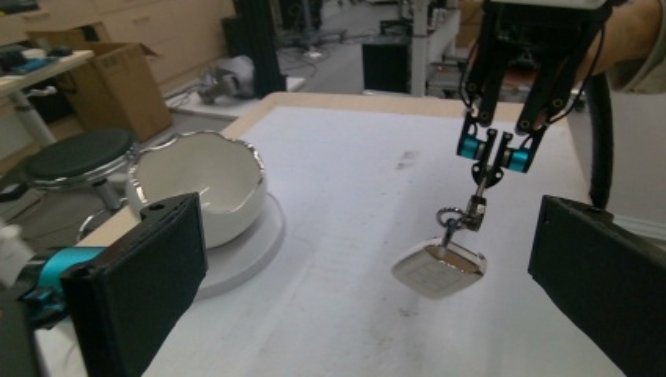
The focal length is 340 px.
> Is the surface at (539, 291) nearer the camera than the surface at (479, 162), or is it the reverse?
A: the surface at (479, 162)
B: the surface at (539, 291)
A
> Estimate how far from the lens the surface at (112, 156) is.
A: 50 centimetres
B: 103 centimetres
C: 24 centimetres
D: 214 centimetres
B
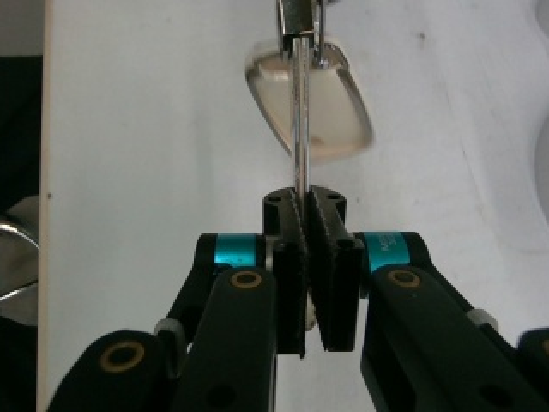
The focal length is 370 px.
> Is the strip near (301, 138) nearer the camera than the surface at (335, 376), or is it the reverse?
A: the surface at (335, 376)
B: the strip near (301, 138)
B
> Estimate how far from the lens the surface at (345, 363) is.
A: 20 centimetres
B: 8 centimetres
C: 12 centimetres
A
